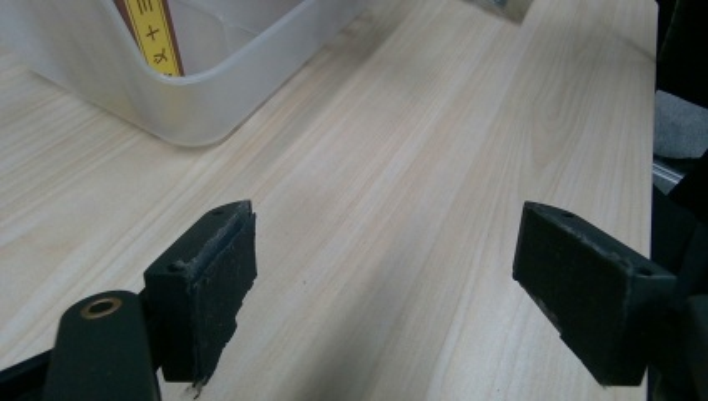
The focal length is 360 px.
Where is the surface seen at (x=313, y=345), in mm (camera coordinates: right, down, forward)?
(-16, 58, 145)

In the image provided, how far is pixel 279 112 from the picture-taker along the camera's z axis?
0.21 m

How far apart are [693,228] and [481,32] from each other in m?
0.24

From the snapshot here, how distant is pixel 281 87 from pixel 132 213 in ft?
0.37

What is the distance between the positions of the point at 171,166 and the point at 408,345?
0.14 meters

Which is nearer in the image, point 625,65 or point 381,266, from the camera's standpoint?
point 381,266

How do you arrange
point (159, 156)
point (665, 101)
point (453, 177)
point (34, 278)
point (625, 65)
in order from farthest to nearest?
point (665, 101) → point (625, 65) → point (453, 177) → point (159, 156) → point (34, 278)

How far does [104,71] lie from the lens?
0.15 metres

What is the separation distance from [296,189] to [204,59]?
0.07 metres

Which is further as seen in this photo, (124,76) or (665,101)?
(665,101)

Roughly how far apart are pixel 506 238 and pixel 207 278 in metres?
0.16

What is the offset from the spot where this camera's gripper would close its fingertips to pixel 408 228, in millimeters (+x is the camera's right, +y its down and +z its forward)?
(18, 6, 69)

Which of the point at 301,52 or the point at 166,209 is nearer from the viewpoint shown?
the point at 166,209

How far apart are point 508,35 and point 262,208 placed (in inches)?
10.35

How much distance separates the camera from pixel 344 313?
6.07 inches

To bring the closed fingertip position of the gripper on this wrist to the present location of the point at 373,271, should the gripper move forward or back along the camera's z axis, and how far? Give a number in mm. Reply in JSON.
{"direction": "forward", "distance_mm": 53}

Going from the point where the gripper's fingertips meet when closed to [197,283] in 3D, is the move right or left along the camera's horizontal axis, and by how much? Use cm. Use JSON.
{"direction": "left", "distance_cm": 3.7}

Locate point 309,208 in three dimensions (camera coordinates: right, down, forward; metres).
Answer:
(-0.022, 0.004, 0.181)

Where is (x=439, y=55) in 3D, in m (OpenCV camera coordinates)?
(0.065, -0.110, 0.275)

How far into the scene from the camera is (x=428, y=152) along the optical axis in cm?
21.4

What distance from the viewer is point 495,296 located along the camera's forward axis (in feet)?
0.55

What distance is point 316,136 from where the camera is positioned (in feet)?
0.69

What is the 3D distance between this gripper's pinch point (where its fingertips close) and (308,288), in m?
0.06

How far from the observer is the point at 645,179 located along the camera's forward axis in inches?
9.05

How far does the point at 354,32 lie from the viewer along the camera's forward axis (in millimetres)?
276

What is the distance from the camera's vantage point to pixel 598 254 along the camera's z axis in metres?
0.06

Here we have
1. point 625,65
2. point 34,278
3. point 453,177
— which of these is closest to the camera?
point 34,278
